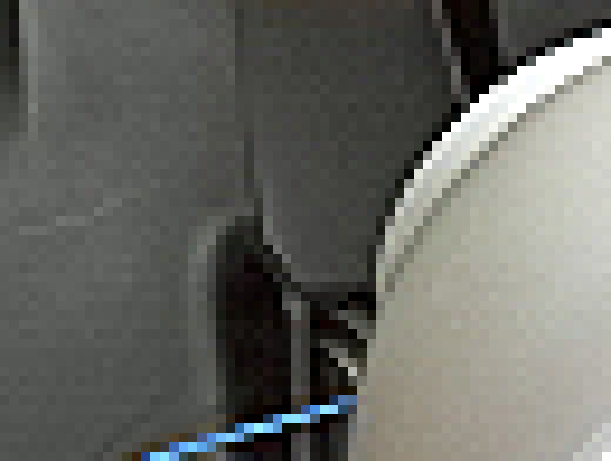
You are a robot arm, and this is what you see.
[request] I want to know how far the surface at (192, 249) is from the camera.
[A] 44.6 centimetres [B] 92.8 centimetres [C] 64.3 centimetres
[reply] [A] 44.6 centimetres
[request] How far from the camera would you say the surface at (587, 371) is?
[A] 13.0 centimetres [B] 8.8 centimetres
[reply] [A] 13.0 centimetres
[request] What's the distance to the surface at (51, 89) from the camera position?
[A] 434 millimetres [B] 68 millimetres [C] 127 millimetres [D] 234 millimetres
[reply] [A] 434 millimetres
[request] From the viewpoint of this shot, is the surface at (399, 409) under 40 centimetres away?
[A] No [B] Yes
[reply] [B] Yes
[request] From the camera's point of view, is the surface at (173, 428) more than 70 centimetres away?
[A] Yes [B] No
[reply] [B] No
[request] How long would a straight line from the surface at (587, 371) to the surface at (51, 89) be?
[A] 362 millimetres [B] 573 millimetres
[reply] [A] 362 millimetres
